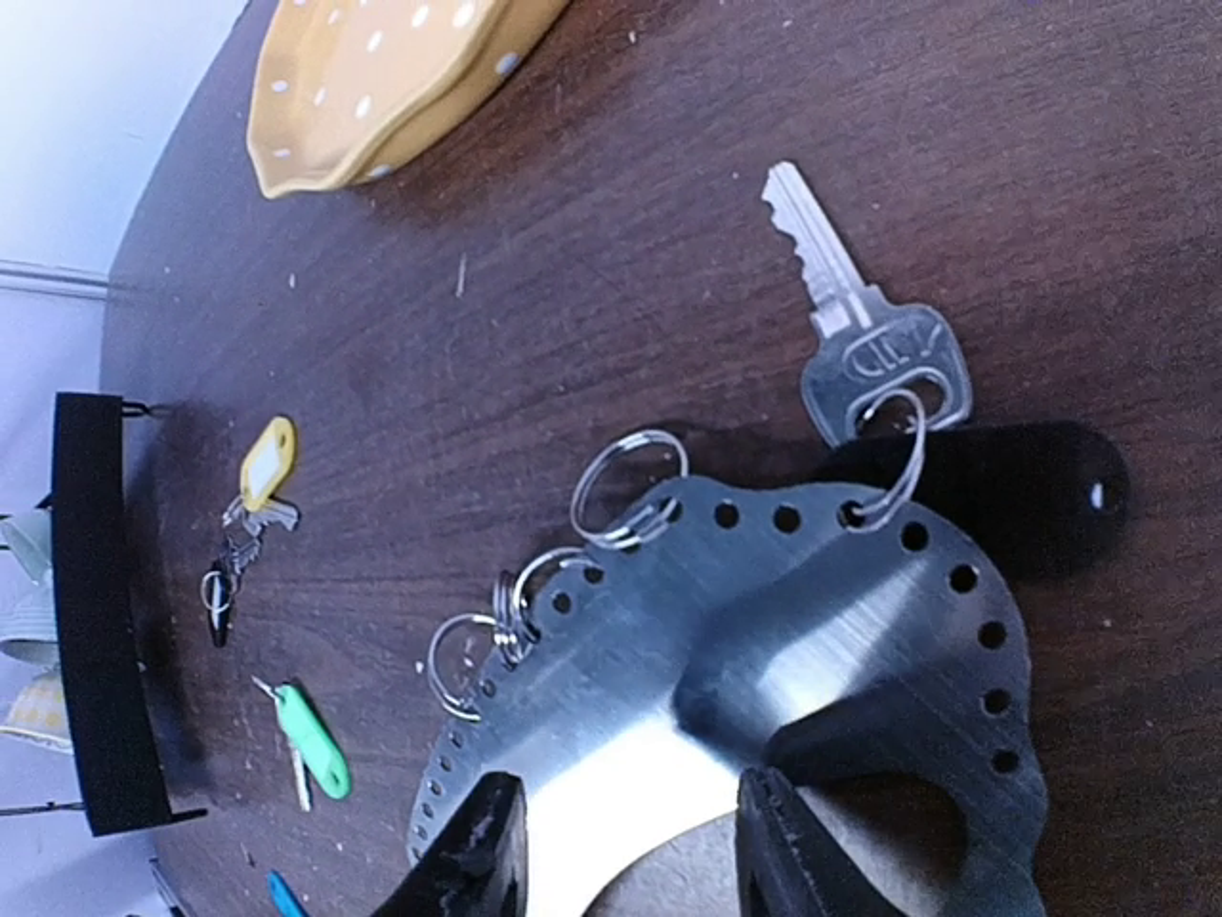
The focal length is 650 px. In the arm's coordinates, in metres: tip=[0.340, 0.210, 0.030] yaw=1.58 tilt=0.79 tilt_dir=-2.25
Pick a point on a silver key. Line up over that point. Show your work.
Silver key: at (881, 344)
Spot straight below the gripper: (682, 772)
Error right in the picture ≈ 0.034 m
Error up in the picture ≈ 0.070 m
Picture right, in the arm's axes = (cos(yaw), sin(yaw)) = (cos(1.58), sin(1.58)) = (-0.009, 1.000)
Picture up, in the arm's axes = (-sin(yaw), cos(yaw)) = (-1.000, -0.009)
Move = error right × picture right + error up × picture up = 0.034 × (-0.009, 1.000) + 0.070 × (-1.000, -0.009) = (-0.070, 0.033) m
Goal = tip + move = (0.340, 0.210) + (-0.070, 0.033) = (0.270, 0.243) m
Length of the move = √((-0.070)² + 0.033²) = 0.077 m
Already lined up (within 0.02 m)? 0.077 ≥ 0.02, so no
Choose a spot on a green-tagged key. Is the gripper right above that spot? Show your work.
Green-tagged key: at (298, 721)
Spot straight below the gripper: (682, 772)
Error right in the picture ≈ -0.162 m
Error up in the picture ≈ -0.032 m, ignoring height (the point only appears above the landing spot because of the viewpoint)
Picture right, in the arm's axes = (cos(yaw), sin(yaw)) = (cos(1.58), sin(1.58)) = (-0.009, 1.000)
Picture up, in the arm's axes = (-sin(yaw), cos(yaw)) = (-1.000, -0.009)
Move = error right × picture right + error up × picture up = -0.162 × (-0.009, 1.000) + (-0.032) × (-1.000, -0.009) = (0.033, -0.162) m
Goal = tip + move = (0.340, 0.210) + (0.033, -0.162) = (0.373, 0.048) m
Length of the move = √(0.033² + (-0.162)²) = 0.165 m
Lined up (within 0.02 m)? 0.165 ≥ 0.02, so no
